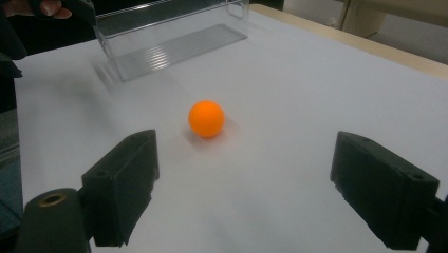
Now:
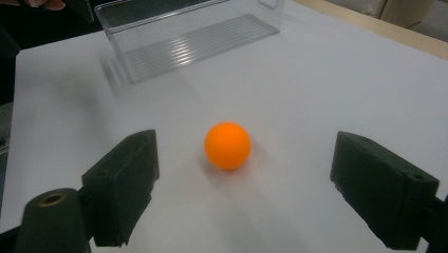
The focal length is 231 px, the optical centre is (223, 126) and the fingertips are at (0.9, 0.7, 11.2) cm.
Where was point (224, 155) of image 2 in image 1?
[204, 124]
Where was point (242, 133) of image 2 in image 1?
[217, 108]
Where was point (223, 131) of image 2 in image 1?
[203, 107]
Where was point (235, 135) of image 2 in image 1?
[211, 110]
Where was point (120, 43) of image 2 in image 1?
[114, 48]
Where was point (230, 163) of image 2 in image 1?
[209, 132]
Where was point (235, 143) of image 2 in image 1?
[211, 116]
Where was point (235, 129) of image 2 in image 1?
[211, 105]
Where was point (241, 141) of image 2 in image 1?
[216, 115]
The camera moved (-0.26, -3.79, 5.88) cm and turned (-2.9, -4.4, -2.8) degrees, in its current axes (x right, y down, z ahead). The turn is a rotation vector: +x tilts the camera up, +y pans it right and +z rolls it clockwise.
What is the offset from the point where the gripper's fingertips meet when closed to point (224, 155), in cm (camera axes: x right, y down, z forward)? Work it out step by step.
In image 1: (204, 124)
Lens distortion: small
Corrected for the turn = (204, 124) rotated by (2.9, 4.4, 2.8) degrees = (222, 112)
Shift in y = 112 - 155 = -43 px
Pixels from centre = 112 - 126 = -14 px
Depth = (focal length · move down - pixels from centre · move ahead) / shift = (231 · (-3.79) - (-14) · 5.88) / (-43) = (-875.49 - (-82.32)) / (-43) = -793.17 / (-43) = 18.4 cm
Right of the camera = (x - centre x) · depth / focal length = (224 - 223) · 18.4 / 231 = 0.1 cm
Down from the camera = (y - centre y) · depth / focal length = (155 - 126) · 18.4 / 231 = 2.3 cm
Offset = (right, down, depth) - fingertips = (0.1, 2.3, 18.4) - (0.9, 0.7, 11.2) = (-0.8, 1.6, 7.2) cm
Between the fingers? no
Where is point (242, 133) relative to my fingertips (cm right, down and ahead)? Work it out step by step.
In image 1: (217, 108)
Lens distortion: small
Corrected for the turn = (217, 108) rotated by (2.9, 4.4, 2.8) degrees = (236, 96)
Shift in y = 96 - 133 = -37 px
Pixels from centre = 96 - 126 = -30 px
Depth = (focal length · move down - pixels from centre · move ahead) / shift = (231 · (-3.79) - (-30) · 5.88) / (-37) = (-875.49 - (-176.4)) / (-37) = -699.09 / (-37) = 18.9 cm
Right of the camera = (x - centre x) · depth / focal length = (242 - 223) · 18.9 / 231 = 1.6 cm
Down from the camera = (y - centre y) · depth / focal length = (133 - 126) · 18.9 / 231 = 0.6 cm
Offset = (right, down, depth) - fingertips = (1.6, 0.6, 18.9) - (0.9, 0.7, 11.2) = (0.7, -0.1, 7.7) cm
Between the fingers? no
